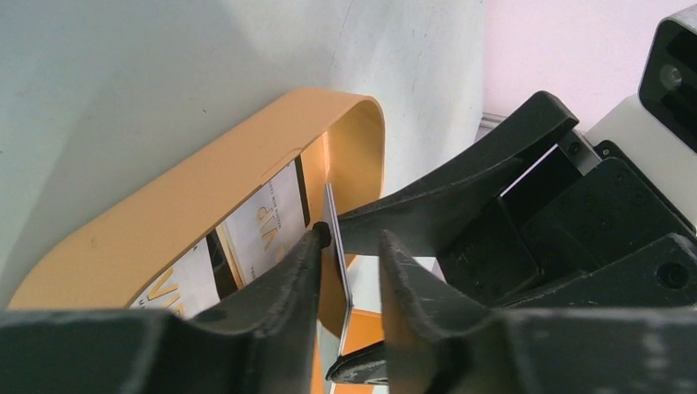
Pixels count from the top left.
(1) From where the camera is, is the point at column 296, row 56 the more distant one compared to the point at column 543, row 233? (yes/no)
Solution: Yes.
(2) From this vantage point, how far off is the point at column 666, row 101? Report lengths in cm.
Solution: 13.9 cm.
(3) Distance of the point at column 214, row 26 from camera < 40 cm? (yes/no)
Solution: Yes.
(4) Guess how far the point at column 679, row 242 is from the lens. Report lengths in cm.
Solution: 11.7 cm.
